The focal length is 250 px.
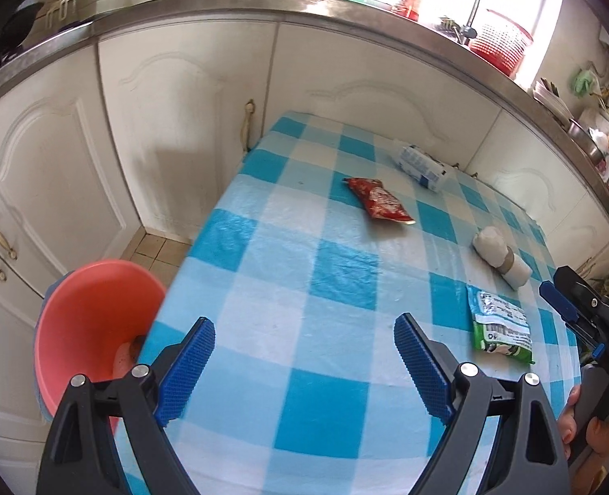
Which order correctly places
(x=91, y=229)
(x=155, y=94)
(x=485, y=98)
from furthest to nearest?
(x=91, y=229)
(x=155, y=94)
(x=485, y=98)

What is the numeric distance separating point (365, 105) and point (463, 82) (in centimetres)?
18.2

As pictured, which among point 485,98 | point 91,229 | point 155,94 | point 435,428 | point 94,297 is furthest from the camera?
point 91,229

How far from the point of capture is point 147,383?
60mm

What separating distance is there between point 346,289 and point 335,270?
1.9 centimetres

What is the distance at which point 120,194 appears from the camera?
57.9 cm

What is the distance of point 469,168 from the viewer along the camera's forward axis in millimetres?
404

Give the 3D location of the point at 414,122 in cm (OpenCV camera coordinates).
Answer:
(19.0, -21.9, 36.6)

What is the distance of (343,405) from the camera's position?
0.14 meters

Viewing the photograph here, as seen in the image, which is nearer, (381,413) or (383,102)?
(381,413)

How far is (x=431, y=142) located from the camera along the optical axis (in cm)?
38.8

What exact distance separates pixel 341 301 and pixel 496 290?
208mm

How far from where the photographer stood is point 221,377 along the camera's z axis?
135 millimetres

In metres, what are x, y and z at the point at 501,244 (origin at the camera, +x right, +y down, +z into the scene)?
(0.239, -0.005, 0.233)

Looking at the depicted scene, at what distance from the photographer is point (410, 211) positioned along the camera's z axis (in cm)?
27.6

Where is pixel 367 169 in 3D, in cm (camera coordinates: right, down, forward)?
(8.3, -10.4, 31.3)

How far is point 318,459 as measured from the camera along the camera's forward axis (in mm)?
113

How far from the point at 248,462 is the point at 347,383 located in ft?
0.28

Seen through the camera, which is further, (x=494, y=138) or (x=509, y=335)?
(x=494, y=138)

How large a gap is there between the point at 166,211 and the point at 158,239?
180 millimetres

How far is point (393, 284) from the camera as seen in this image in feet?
0.68
